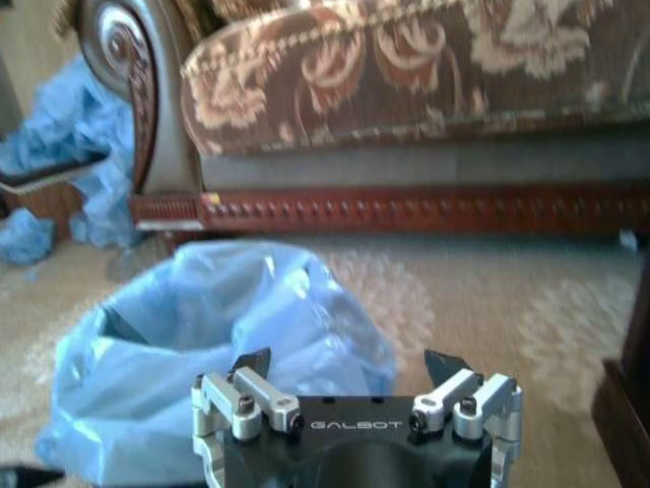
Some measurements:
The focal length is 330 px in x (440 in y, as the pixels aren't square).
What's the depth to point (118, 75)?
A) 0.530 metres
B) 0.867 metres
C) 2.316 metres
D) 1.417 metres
B

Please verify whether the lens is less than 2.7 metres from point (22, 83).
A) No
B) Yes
B

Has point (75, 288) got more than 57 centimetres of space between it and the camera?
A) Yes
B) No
A

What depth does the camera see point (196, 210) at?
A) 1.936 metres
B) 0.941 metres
B

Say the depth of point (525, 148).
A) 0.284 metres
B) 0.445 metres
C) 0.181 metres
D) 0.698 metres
D

